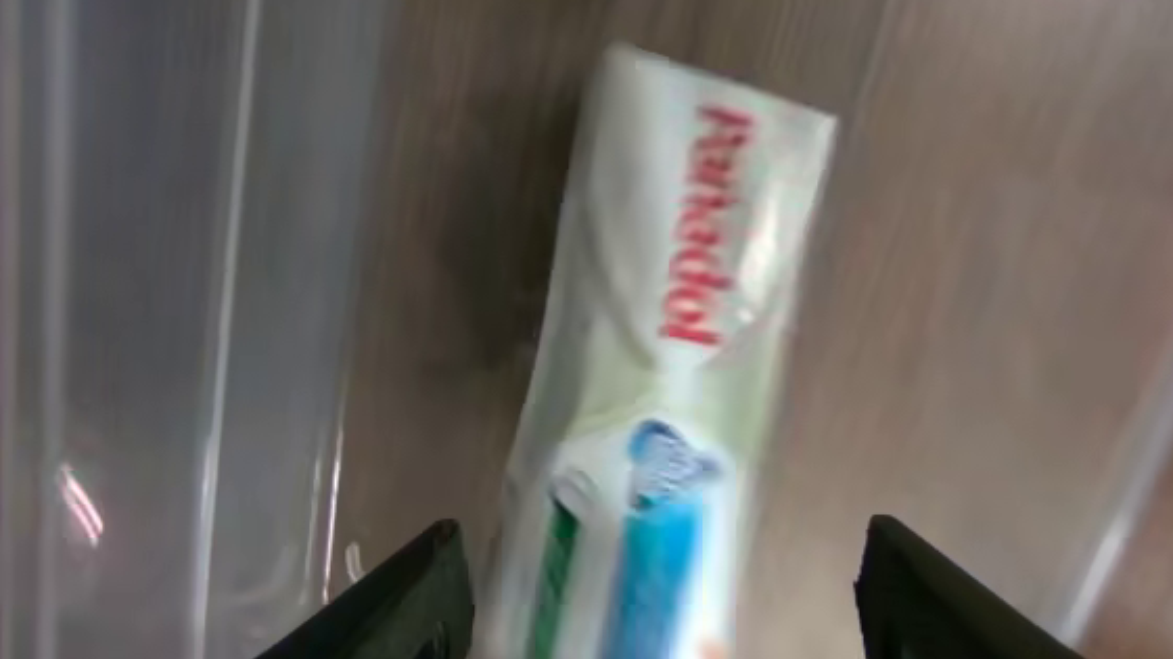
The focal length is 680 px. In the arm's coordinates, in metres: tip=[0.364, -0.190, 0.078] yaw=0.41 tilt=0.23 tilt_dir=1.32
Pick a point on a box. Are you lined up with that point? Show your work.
Box: pixel (670, 354)
Going straight down, the gripper lands at: (634, 413)
Offset right in the picture ~ 0.007 m
Offset up in the picture ~ 0.012 m
Picture right, in the arm's axes = (cos(yaw), sin(yaw)) = (cos(0.41), sin(0.41)) = (0.917, 0.399)
Picture up, in the arm's axes = (-sin(yaw), cos(yaw)) = (-0.399, 0.917)
Move = offset right * picture right + offset up * picture up = 0.007 * (0.917, 0.399) + 0.012 * (-0.399, 0.917) = (0.002, 0.014) m
Target = tip + move = (0.364, -0.190) + (0.002, 0.014) = (0.366, -0.176) m
Distance to move = sqrt(0.002**2 + 0.014**2) = 0.014 m
Lined up (within 0.02 m)? 0.014 < 0.02, so yes
